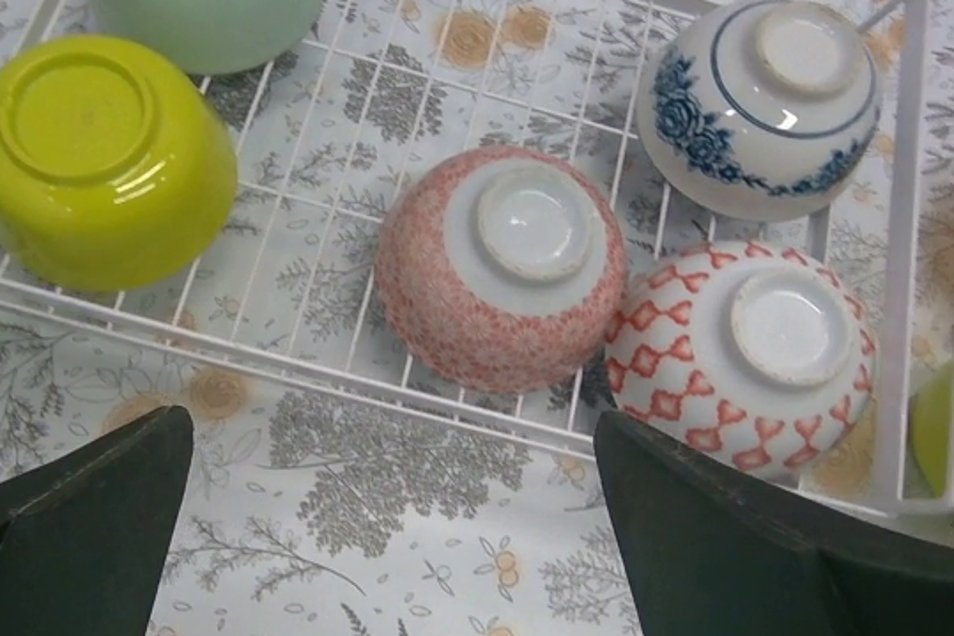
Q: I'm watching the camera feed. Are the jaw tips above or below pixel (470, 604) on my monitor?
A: Above
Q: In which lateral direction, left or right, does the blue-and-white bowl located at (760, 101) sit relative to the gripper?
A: Right
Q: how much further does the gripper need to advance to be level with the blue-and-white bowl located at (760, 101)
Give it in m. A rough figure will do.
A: 0.20 meters
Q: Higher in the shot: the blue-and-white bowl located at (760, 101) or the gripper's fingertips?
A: The blue-and-white bowl located at (760, 101)
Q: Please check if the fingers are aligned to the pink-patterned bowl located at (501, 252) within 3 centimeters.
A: No
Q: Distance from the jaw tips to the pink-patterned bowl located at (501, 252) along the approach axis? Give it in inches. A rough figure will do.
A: 5 inches
